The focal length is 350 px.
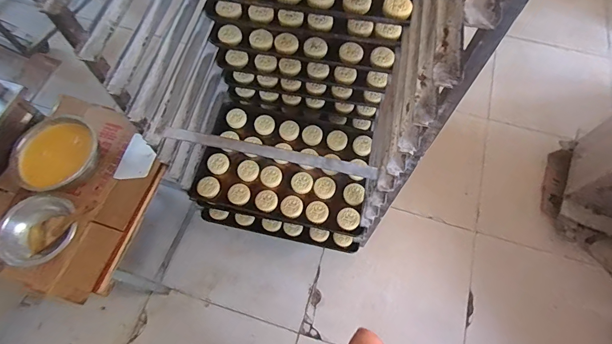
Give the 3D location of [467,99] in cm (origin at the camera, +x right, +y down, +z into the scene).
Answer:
(84.6, -37.9, 185.3)

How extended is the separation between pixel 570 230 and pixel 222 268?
1.414 metres

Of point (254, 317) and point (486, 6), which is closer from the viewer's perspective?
point (486, 6)

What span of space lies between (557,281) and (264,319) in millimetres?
1195

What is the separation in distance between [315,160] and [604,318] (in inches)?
55.00

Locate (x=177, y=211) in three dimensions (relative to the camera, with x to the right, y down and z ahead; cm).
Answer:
(-51.8, 16.1, 142.9)

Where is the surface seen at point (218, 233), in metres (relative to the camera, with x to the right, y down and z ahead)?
(-0.350, 0.248, 1.423)

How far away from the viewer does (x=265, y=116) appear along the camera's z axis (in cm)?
128.0

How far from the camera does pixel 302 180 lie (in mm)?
1189

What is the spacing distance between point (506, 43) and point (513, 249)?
111.0 cm

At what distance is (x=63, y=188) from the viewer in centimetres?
96.6

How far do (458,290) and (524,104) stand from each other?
1016 mm

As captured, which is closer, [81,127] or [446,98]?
[446,98]

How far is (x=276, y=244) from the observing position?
1.453 meters

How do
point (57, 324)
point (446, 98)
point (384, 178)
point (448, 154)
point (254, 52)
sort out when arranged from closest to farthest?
point (446, 98)
point (384, 178)
point (254, 52)
point (57, 324)
point (448, 154)

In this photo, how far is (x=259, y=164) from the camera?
4.019 feet

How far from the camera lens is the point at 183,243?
1.384 metres

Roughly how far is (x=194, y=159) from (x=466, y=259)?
1.131 meters

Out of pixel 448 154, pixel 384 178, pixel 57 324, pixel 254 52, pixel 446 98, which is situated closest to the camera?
pixel 446 98

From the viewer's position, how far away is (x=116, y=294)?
4.438 feet

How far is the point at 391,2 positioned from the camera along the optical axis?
888mm

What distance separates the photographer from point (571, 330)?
138.2cm
